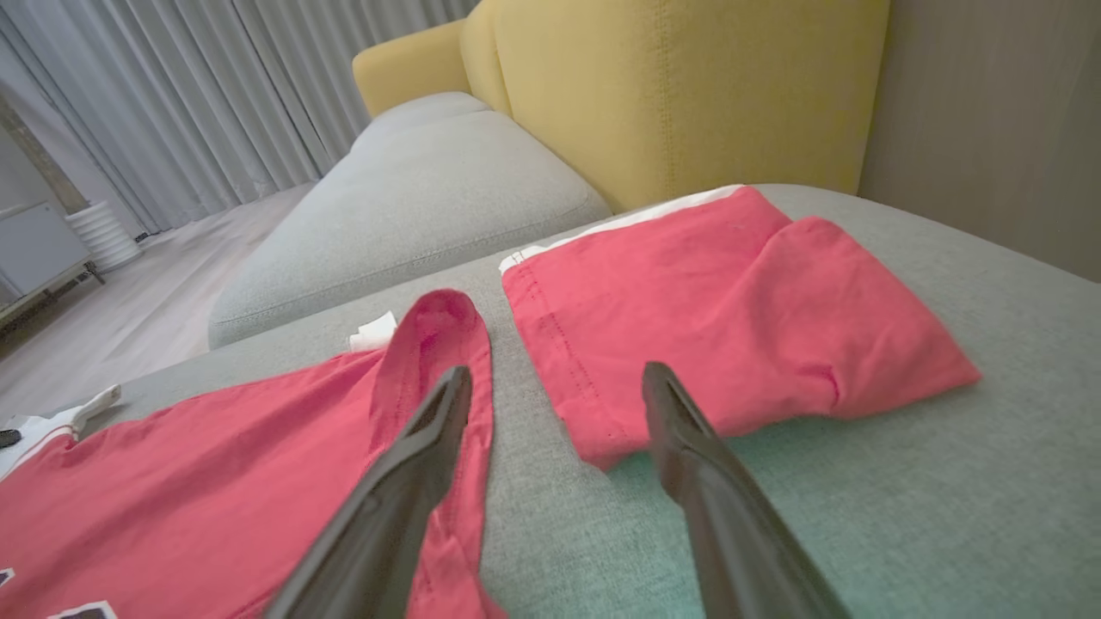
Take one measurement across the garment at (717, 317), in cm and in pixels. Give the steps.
Real size ~ 15.4 cm
Opposite edges: (531, 356), (898, 281)
Apparent size = sqrt((898 - 531)**2 + (356 - 281)**2) = 375 px
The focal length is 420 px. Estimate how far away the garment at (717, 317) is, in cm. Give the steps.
Distance from the camera = focal length * real size / apparent size = 420 * 15.4 / 375 = 17.2 cm
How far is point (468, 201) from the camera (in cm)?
56.1
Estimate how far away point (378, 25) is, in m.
2.80
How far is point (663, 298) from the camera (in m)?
0.18
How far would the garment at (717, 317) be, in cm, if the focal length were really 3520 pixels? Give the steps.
Distance from the camera = focal length * real size / apparent size = 3520 * 15.4 / 375 = 144.6 cm
